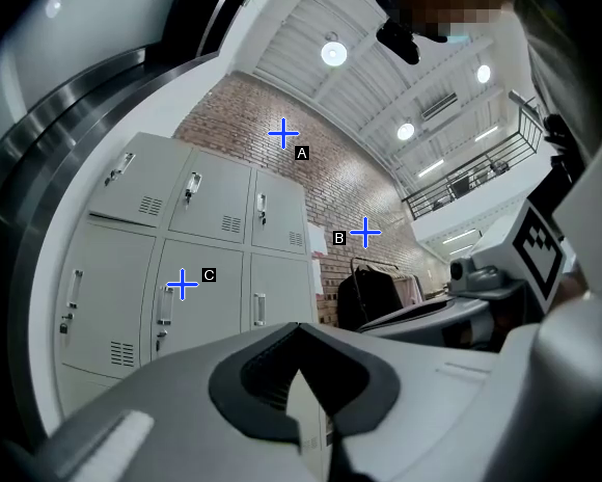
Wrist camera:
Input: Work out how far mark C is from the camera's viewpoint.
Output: The camera is 0.38 m from mark C.
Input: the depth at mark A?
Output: Estimated at 1.89 m.
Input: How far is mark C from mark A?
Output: That's roughly 2.19 m.
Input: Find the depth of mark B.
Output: 2.14 m.
